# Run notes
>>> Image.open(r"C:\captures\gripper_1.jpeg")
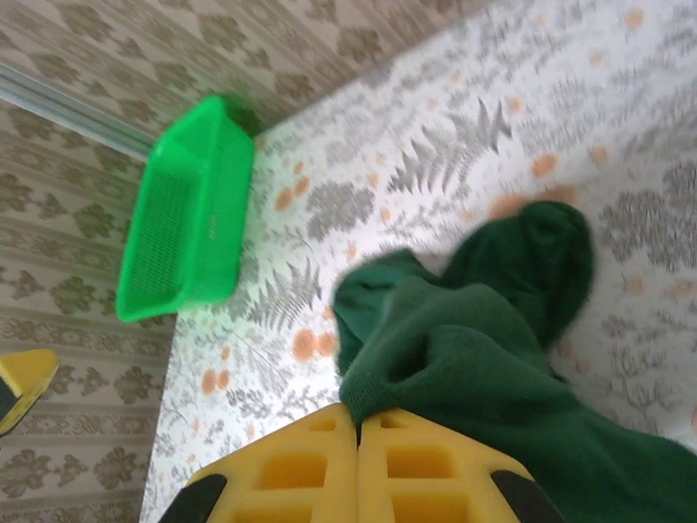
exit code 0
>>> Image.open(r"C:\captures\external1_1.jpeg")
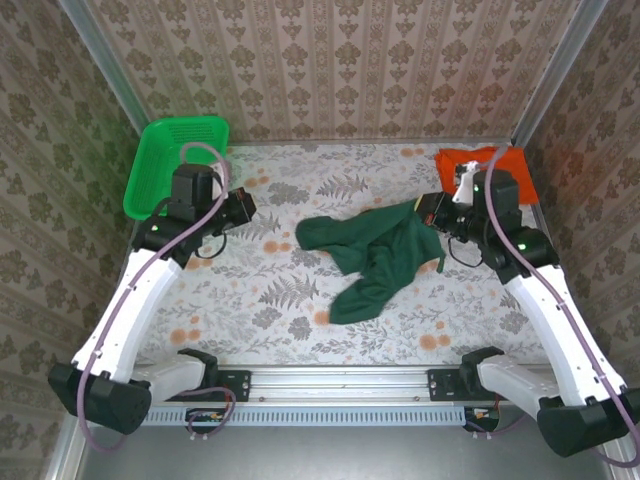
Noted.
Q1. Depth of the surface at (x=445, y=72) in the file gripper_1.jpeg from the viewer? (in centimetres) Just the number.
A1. 50.8

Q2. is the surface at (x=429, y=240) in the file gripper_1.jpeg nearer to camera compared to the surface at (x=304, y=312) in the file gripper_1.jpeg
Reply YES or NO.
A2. YES

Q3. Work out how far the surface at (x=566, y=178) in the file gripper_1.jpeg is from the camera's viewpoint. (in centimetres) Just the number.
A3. 37.4

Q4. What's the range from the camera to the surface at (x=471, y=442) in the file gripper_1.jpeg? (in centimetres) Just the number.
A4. 7.2

